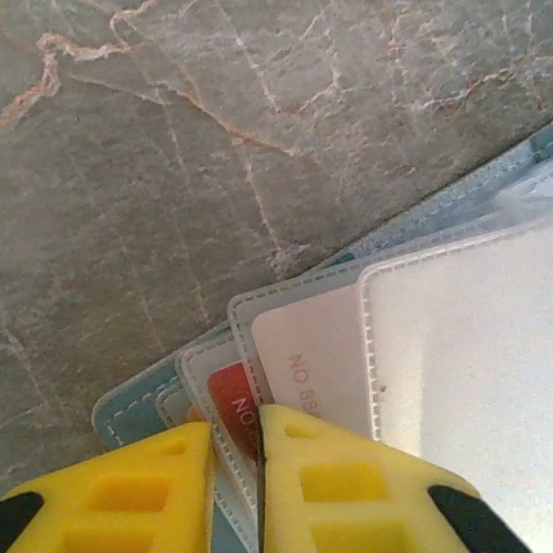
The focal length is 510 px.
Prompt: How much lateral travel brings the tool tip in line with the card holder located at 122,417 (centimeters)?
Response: Maybe 2.1 centimeters to the left.

